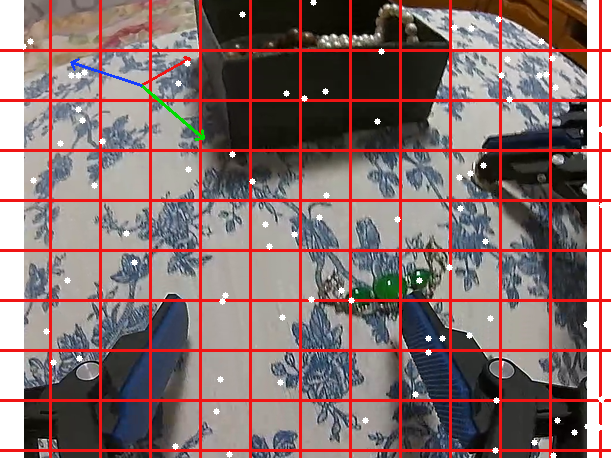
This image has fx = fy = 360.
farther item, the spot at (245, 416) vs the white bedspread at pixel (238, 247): The white bedspread at pixel (238, 247).
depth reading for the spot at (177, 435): 11 centimeters.
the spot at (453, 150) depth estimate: 20 centimeters.
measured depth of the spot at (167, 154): 18 centimeters.
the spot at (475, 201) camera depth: 18 centimeters.
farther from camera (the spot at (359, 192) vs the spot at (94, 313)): The spot at (359, 192).
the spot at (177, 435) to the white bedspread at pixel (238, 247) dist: 8 centimeters.
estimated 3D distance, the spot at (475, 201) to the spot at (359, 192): 6 centimeters.
